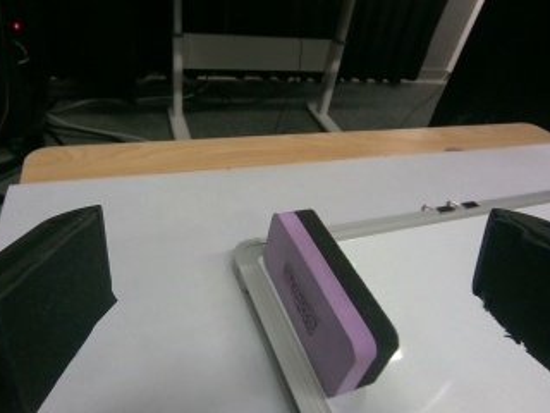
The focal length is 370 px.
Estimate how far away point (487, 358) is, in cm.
24.2
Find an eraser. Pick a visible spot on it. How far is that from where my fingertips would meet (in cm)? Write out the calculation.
Where the fingertips would meet: at (287, 231), depth ≈ 11.4 cm
Eraser: at (342, 326), depth ≈ 18.7 cm
Ahead = object depth - fingertip depth = 18.7 - 11.4 = 7.3 cm
Right of the fingertips ≈ 3.4 cm
Down from the fingertips ≈ 5.2 cm
Straight-line distance = √(ahead² + right² + down²) = √(7.3² + 3.4² + 5.2²) = 9.6 cm
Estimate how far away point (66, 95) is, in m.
1.81
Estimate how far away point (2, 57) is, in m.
1.16
